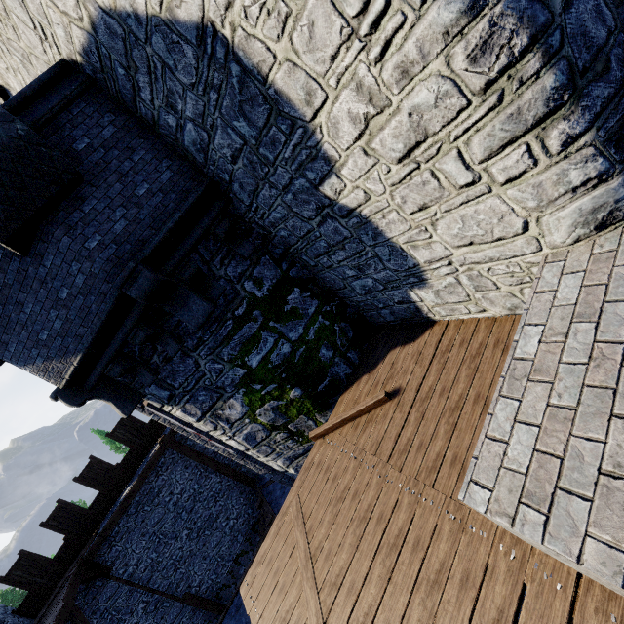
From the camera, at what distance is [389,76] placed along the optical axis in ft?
8.38

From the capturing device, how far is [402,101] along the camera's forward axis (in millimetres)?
2674

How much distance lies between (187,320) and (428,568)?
15.2 ft

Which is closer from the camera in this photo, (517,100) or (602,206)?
(517,100)

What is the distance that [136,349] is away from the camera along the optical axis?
19.9 feet

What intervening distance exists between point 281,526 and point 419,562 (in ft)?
9.78

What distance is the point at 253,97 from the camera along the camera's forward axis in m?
3.45

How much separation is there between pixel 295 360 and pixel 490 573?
4.21 meters

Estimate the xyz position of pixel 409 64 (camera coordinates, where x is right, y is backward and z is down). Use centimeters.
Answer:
(76, -241, -191)

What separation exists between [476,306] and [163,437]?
46.4ft

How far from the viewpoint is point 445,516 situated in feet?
11.4

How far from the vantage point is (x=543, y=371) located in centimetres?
255

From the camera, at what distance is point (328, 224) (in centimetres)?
477

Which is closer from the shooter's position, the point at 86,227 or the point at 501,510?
the point at 501,510

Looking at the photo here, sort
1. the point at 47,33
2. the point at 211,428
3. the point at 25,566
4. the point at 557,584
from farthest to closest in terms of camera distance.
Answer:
the point at 25,566 → the point at 211,428 → the point at 47,33 → the point at 557,584

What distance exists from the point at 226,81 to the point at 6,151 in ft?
9.50

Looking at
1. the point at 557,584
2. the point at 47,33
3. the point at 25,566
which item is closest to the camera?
the point at 557,584

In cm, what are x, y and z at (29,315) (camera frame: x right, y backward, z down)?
(-466, -515, 6)

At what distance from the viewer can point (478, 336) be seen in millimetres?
4605

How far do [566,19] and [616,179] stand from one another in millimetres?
1243

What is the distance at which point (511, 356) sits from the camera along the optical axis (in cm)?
286

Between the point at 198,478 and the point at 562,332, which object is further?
the point at 198,478

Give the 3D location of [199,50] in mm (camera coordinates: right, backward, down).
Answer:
(-1184, -3279, -2752)
